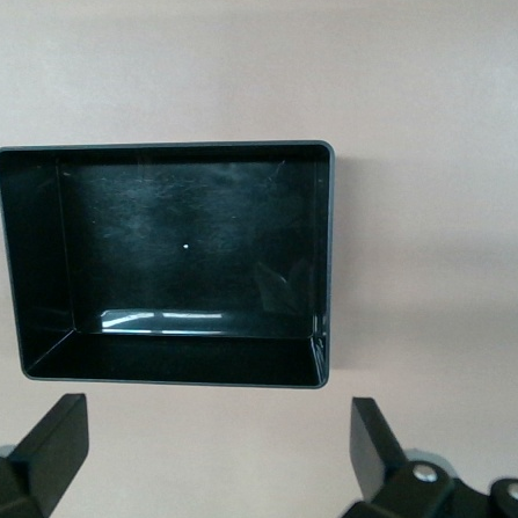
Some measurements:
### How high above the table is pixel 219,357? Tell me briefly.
Its height is 0.050 metres.

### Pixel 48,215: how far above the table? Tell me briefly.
Its height is 0.024 metres.

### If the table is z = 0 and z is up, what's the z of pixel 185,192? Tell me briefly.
Its height is 0.000 metres.

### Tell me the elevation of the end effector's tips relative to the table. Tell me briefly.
The tips are 0.357 metres up.

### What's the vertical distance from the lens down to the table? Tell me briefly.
The camera is at 0.505 metres.

